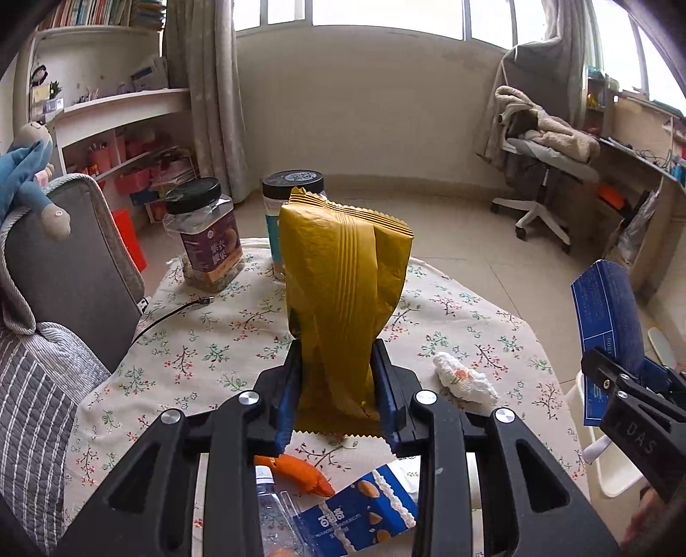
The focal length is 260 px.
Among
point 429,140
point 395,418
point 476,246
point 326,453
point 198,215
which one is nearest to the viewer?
point 395,418

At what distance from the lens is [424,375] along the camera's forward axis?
0.934 feet

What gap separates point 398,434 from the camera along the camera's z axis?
64 mm

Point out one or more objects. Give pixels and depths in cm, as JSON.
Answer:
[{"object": "floral tablecloth", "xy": [206, 343], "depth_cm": 32.1}, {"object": "purple-labelled jar", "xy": [206, 240], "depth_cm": 34.2}]

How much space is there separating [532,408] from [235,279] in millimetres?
478

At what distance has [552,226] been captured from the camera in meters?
1.075

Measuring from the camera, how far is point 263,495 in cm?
14.8

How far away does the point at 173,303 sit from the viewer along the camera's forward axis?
0.373m

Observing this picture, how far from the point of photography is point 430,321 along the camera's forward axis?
0.349 meters

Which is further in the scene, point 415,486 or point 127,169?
point 127,169

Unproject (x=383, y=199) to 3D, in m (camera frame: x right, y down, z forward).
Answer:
(0.255, -0.479, 1.421)

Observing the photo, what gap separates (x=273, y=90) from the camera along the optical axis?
115.0cm

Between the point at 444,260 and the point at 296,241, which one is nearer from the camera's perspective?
the point at 296,241

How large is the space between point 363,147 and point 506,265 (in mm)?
1010

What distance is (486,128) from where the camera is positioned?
1.129 metres

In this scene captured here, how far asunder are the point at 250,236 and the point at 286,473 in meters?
1.054

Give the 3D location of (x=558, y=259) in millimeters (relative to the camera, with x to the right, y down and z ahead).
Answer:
(1095, -120, 966)

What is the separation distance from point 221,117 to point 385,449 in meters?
1.413
